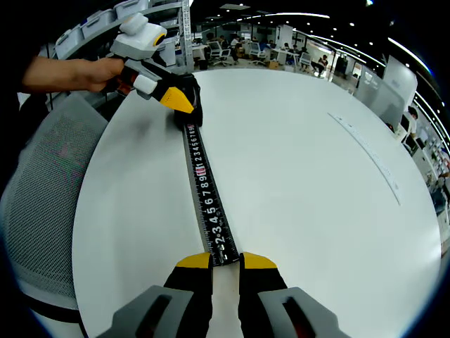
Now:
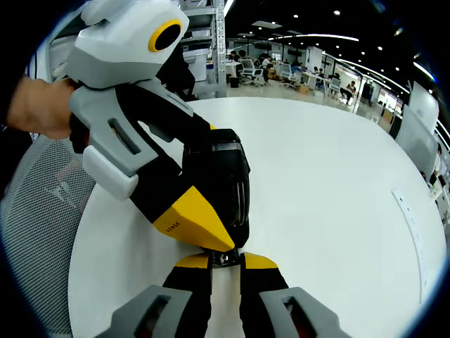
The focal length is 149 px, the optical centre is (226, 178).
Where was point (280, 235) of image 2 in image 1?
[224, 122]
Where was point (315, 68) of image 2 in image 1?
[285, 44]
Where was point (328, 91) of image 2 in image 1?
[298, 65]
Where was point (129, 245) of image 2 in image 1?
[134, 145]
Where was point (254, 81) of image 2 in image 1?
[223, 61]
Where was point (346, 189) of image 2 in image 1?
[277, 107]
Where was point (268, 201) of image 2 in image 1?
[217, 111]
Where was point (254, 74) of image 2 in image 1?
[221, 54]
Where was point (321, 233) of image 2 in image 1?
[252, 121]
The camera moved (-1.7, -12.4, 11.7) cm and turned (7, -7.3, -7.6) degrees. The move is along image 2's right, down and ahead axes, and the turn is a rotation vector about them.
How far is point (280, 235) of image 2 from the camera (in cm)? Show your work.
In image 1: (224, 122)
Lens distortion: too large to triangulate
Estimated depth ≈ 13.9 cm
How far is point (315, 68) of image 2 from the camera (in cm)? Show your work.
In image 1: (285, 44)
Lens distortion: too large to triangulate
Estimated depth ≈ 336.3 cm
